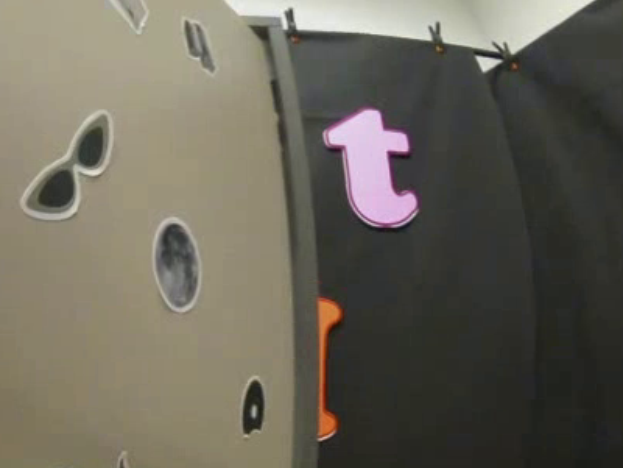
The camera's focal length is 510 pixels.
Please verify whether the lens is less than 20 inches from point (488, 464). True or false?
false
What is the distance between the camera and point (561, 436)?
33.9 inches
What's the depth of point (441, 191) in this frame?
40.2 inches
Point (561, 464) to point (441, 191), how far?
25.9 inches
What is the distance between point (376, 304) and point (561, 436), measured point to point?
19.5 inches
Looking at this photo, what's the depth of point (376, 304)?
36.5 inches
